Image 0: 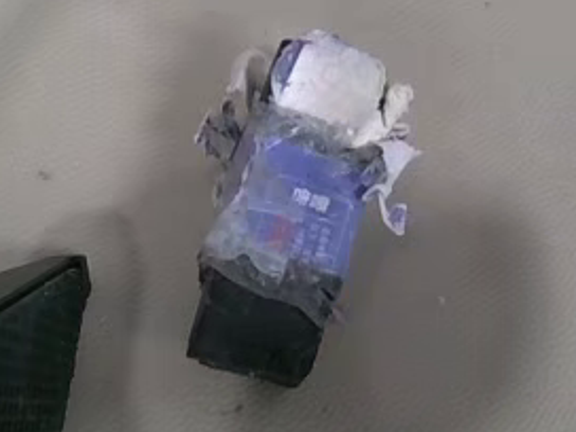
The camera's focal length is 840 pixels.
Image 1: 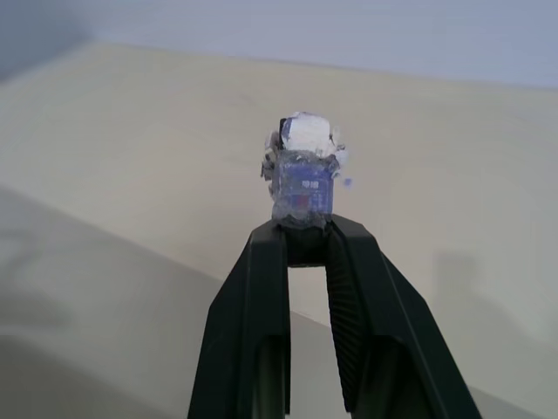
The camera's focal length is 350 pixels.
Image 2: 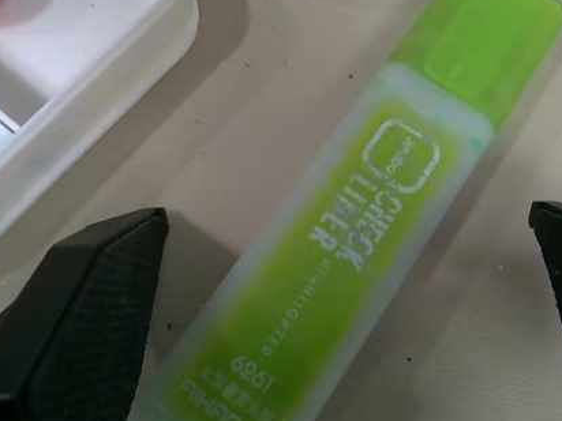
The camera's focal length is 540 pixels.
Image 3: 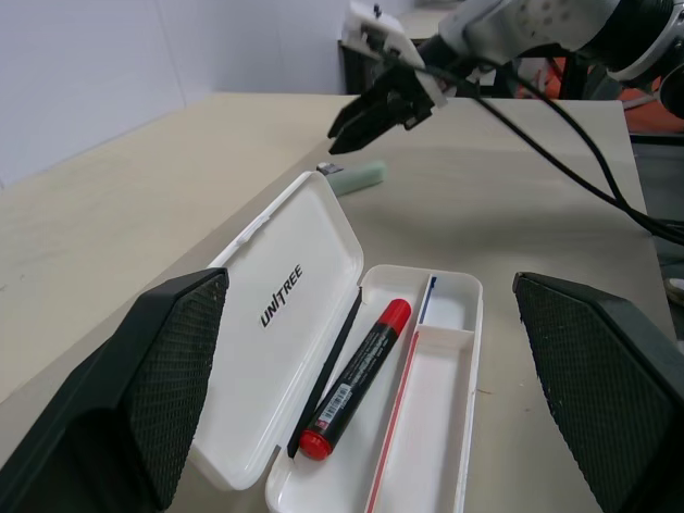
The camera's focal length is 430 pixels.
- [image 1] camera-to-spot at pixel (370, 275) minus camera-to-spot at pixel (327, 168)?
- Approximately -2.6 cm
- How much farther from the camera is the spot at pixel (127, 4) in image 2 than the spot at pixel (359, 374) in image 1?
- 4.4 cm
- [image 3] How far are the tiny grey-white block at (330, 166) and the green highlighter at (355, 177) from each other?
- Approximately 4.3 cm
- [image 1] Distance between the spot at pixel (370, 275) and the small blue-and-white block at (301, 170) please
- Approximately 3.6 cm
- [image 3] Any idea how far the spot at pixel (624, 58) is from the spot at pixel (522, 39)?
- Approximately 7.5 cm
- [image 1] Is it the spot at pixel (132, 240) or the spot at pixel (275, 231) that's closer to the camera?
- The spot at pixel (275, 231)
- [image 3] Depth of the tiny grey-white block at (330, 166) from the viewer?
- Approximately 49.0 cm
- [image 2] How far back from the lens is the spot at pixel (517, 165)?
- Approximately 10.6 cm
